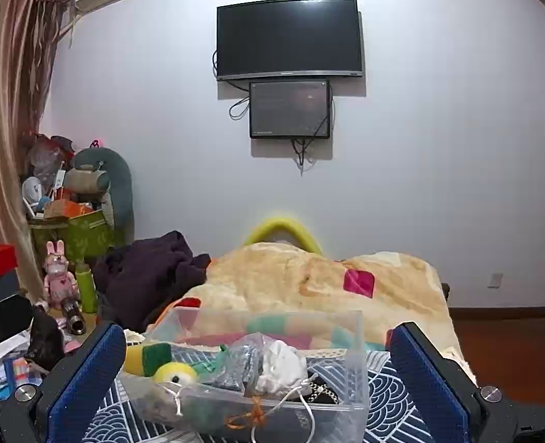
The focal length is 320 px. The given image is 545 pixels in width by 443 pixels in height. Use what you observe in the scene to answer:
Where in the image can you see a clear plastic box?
(348, 427)

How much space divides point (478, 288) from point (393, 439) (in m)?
1.692

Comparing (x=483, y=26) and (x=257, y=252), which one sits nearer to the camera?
(x=257, y=252)

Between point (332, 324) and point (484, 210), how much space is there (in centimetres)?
151.6

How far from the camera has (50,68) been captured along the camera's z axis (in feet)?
5.431

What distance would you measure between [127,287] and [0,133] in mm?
1472

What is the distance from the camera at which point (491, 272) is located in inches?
59.24

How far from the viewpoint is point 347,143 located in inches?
59.92

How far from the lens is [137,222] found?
72.60 inches

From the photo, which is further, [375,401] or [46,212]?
[46,212]

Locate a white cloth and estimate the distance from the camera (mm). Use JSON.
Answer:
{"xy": [283, 360], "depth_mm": 287}

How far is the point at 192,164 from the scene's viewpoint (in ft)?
5.572

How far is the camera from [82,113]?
1749mm

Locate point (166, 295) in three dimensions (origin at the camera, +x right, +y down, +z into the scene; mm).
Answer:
(-285, 199, 808)

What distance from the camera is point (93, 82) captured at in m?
1.690

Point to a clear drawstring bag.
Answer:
(245, 363)

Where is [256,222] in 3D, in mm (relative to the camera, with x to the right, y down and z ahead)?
(-88, 4, 1708)

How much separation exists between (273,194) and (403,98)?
0.844 metres

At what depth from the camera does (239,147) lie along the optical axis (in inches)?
64.16

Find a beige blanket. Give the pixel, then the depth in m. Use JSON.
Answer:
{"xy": [306, 273], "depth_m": 0.854}

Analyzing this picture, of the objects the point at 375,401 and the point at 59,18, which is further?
the point at 59,18
